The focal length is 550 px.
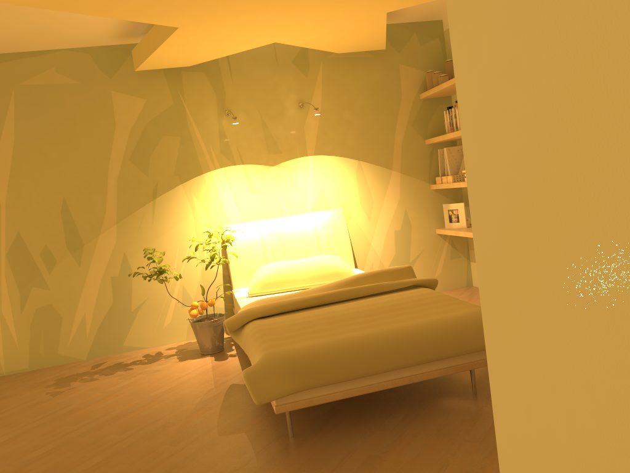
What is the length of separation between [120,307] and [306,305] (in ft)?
6.54

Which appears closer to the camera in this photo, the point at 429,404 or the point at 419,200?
the point at 429,404

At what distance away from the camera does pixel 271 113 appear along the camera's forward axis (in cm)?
453

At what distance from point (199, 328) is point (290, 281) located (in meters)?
0.74

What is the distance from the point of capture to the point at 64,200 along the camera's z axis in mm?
4215

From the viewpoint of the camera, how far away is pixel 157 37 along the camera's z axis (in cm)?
361

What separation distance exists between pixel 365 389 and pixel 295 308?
2.56 feet

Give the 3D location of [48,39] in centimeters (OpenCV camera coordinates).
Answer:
(-190, -141, 390)

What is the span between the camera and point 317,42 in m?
4.06

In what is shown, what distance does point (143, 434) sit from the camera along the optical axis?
2.71 metres

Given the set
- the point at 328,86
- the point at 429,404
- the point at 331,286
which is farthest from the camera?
the point at 328,86

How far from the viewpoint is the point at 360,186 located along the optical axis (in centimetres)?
474

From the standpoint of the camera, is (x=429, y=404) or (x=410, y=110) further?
(x=410, y=110)

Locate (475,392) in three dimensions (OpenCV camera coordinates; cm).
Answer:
(78, 75, 264)

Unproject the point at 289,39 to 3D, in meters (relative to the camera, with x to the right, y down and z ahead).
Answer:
(-0.18, -1.40, 3.87)

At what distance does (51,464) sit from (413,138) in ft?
12.0

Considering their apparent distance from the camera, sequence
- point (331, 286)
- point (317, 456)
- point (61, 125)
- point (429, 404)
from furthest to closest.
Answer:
point (61, 125) → point (331, 286) → point (429, 404) → point (317, 456)

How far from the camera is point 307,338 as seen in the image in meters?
2.46

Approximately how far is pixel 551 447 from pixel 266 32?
3406mm

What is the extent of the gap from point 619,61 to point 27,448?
3.07m

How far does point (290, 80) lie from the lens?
4.55 meters

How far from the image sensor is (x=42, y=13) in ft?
11.2

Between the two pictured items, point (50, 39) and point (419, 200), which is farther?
point (419, 200)
